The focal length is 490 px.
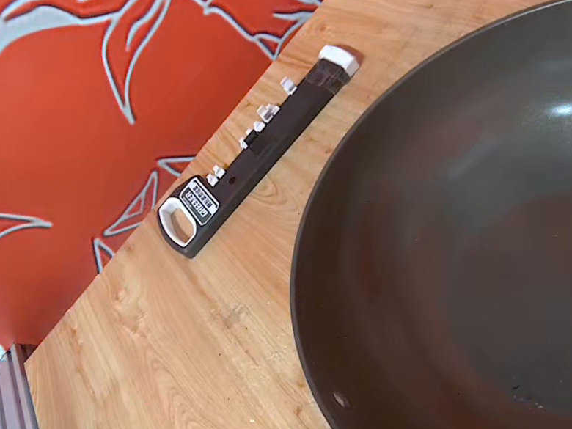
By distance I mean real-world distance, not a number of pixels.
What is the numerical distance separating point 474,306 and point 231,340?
0.220m

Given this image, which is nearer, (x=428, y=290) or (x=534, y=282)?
(x=534, y=282)

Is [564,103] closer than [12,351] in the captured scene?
Yes

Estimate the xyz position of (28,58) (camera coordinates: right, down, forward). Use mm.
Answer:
(-281, -157, 529)

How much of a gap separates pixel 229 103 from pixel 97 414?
0.410m

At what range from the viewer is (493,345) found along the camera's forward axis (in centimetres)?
32.9

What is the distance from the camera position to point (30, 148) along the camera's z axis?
22.28 inches

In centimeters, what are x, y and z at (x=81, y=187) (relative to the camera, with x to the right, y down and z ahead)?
(-26.4, -3.1, 61.8)

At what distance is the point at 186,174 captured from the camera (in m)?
0.623

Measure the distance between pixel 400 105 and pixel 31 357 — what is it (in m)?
0.545

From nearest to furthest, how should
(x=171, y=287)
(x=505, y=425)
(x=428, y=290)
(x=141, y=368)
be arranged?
(x=505, y=425), (x=428, y=290), (x=141, y=368), (x=171, y=287)

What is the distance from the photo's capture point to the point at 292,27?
2.300ft

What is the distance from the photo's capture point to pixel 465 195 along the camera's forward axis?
1.223 feet

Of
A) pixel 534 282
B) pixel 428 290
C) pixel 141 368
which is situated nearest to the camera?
pixel 534 282

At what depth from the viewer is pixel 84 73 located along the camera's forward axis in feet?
1.865

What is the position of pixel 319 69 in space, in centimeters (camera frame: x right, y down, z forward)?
(3.4, -14.7, 56.2)

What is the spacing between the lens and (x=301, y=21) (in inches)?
27.74

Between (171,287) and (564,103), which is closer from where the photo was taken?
(564,103)

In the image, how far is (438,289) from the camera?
35.7 centimetres

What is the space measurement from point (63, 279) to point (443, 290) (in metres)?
0.516

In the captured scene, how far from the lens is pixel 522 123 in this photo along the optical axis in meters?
0.363

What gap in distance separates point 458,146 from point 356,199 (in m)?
0.083

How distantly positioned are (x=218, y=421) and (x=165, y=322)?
135mm
